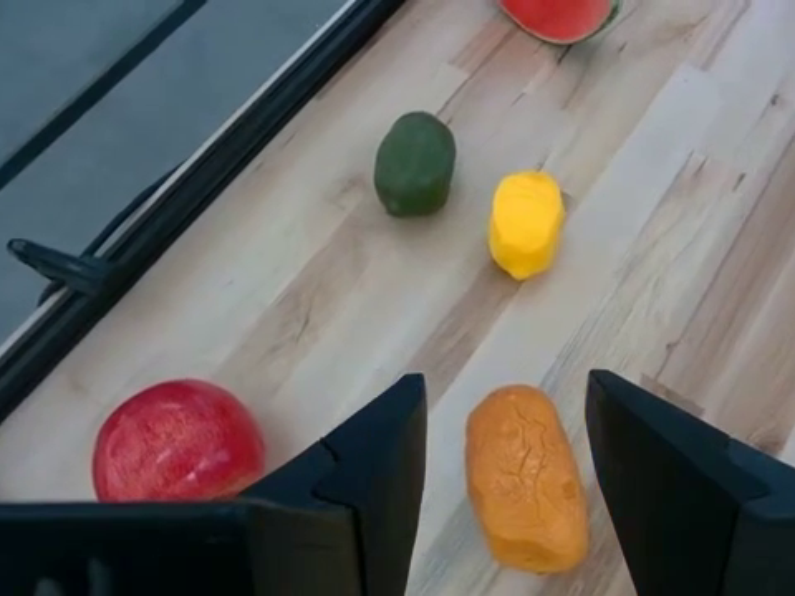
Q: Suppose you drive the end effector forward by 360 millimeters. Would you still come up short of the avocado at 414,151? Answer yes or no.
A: No.
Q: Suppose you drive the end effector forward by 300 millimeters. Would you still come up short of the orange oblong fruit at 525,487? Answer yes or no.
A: No.
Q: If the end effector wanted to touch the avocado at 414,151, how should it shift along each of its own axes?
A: 37 millimeters to the left, 30 millimeters up, 259 millimeters forward.
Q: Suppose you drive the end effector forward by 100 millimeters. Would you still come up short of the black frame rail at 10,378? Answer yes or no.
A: Yes.
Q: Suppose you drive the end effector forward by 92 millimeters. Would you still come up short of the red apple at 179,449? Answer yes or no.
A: Yes.
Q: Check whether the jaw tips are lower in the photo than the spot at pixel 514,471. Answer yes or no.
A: No.
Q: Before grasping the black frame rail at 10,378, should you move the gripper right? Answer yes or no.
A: No.
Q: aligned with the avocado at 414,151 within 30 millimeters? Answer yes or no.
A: No.
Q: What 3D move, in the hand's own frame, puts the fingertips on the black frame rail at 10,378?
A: 297 millimeters to the left, 106 millimeters down, 206 millimeters forward.
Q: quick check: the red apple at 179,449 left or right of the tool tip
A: Left.
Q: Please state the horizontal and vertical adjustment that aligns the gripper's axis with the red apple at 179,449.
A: 144 millimeters to the left, 99 millimeters down.
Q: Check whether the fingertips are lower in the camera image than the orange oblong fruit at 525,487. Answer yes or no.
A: No.
